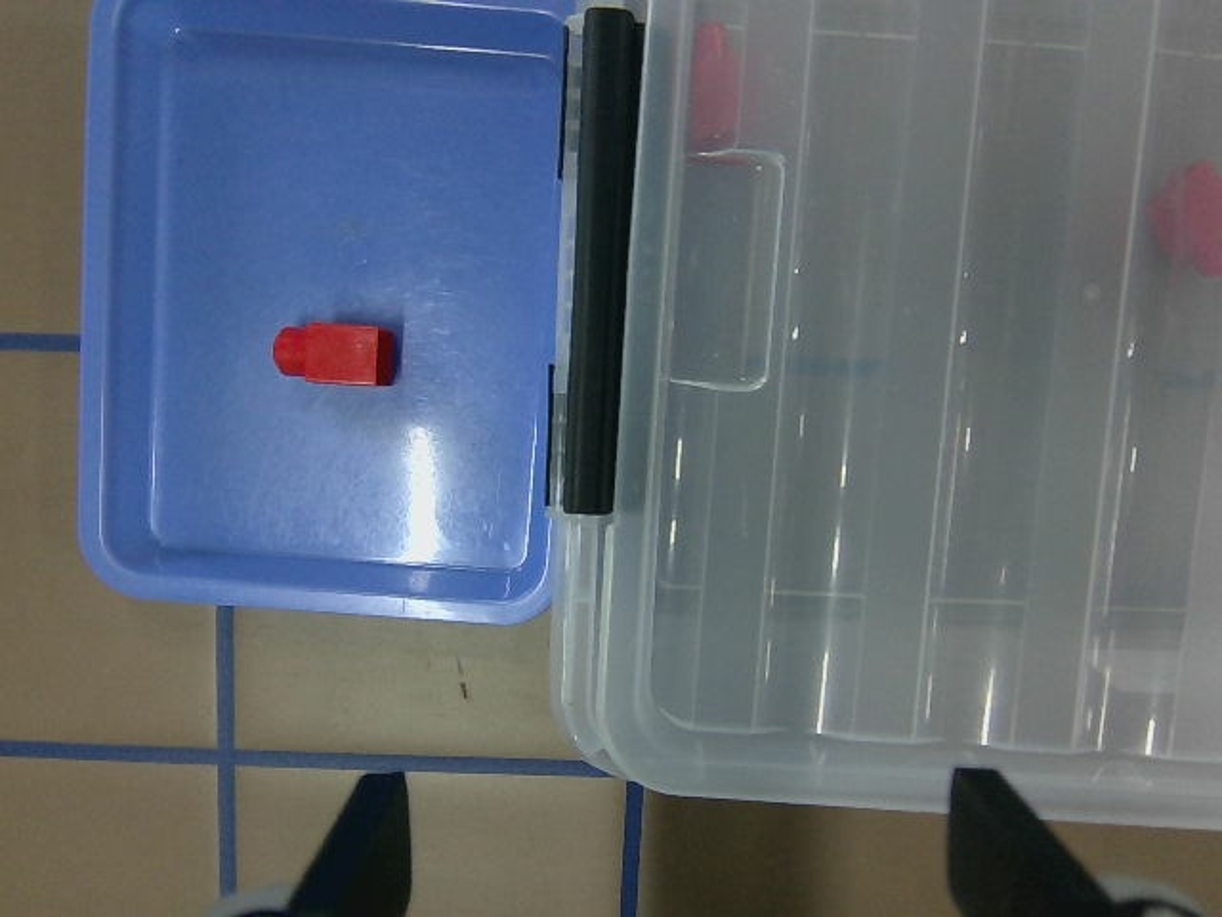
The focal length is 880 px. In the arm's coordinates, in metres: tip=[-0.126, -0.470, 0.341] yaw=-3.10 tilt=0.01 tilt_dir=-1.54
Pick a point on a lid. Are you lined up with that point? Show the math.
Lid: at (308, 161)
Spot straight below the gripper: (649, 571)
Offset right in the picture ≈ -0.179 m
Offset up in the picture ≈ 0.192 m
Picture right, in the arm's axes = (cos(yaw), sin(yaw)) = (cos(-3.10), sin(-3.10)) = (-0.999, -0.042)
Picture up, in the arm's axes = (-sin(yaw), cos(yaw)) = (0.042, -0.999)
Move = offset right * picture right + offset up * picture up = -0.179 * (-0.999, -0.042) + 0.192 * (0.042, -0.999) = (0.187, -0.184) m
Target = tip + move = (-0.126, -0.470) + (0.187, -0.184) = (0.061, -0.654) m
Length of the move = sqrt(0.187^2 + (-0.184)^2) = 0.262 m
Lined up (within 0.02 m)? 0.262 >= 0.02, so no
